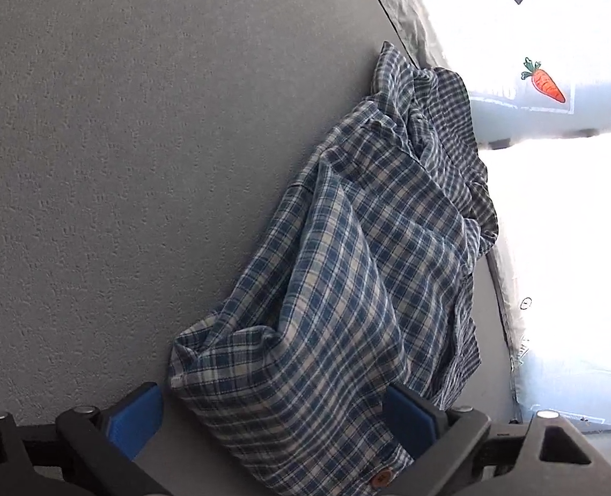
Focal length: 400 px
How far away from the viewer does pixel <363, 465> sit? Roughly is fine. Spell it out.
one hundred eighty-five millimetres

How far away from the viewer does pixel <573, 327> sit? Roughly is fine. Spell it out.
six hundred eighty-one millimetres

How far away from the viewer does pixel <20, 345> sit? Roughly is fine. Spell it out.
one hundred six millimetres

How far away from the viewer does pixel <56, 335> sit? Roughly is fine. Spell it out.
one hundred eighteen millimetres

